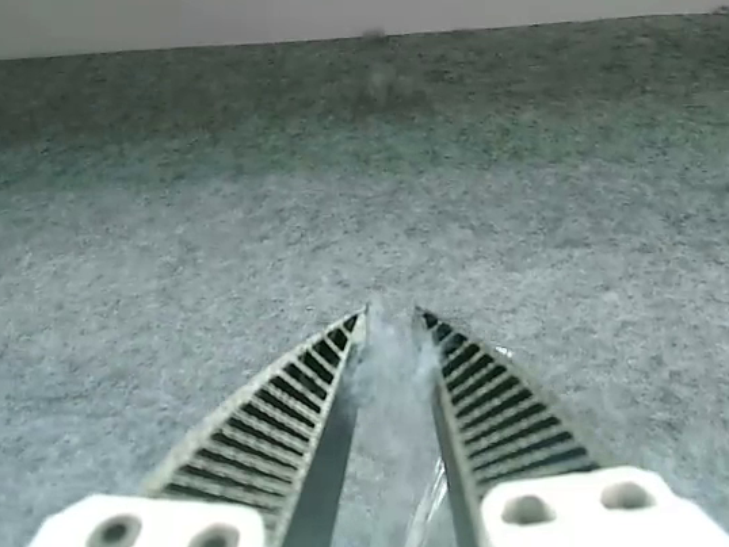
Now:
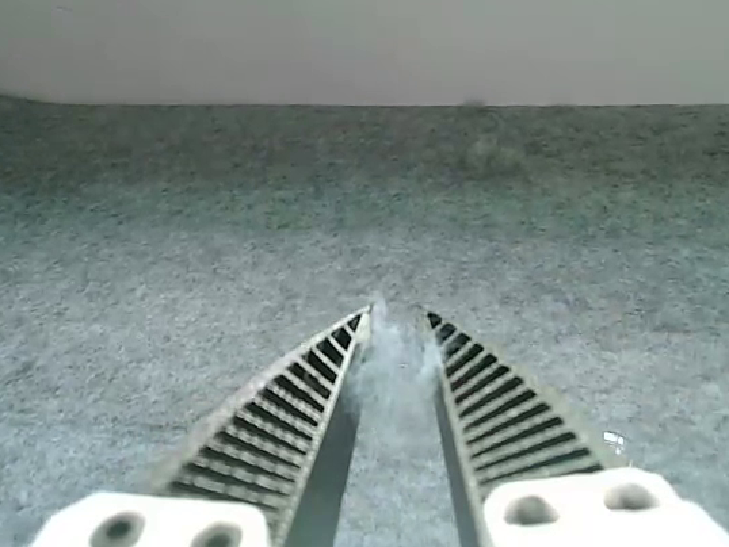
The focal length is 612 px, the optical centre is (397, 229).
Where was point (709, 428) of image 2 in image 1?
[609, 335]
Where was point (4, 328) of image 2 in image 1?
out of view
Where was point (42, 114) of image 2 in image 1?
out of view
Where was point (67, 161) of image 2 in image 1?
out of view
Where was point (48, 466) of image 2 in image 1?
out of view
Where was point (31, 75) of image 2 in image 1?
out of view
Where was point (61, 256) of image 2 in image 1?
out of view
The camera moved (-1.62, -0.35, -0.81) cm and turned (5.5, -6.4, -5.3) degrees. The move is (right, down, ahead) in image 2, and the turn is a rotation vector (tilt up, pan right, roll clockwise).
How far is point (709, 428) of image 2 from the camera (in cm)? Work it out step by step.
Same point in image 1: (609, 335)
Lens distortion: small
Corrected for the turn = (609, 335) rotated by (-5.5, 6.4, 5.3) degrees = (681, 427)
Shift in x = 681 - 709 = -28 px
Pixels from centre = 681 - 397 = 284 px
Depth = (focal length * move right - pixels from centre * move ahead) / shift = (612 * (-1.62) - 284 * (-0.81)) / (-28) = (-991.44 - (-230.04)) / (-28) = -761.4 / (-28) = 27.2 cm
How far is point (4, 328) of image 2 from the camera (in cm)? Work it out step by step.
Same point in image 1: out of view, so can't triangulate
Depth: about 36.7 cm
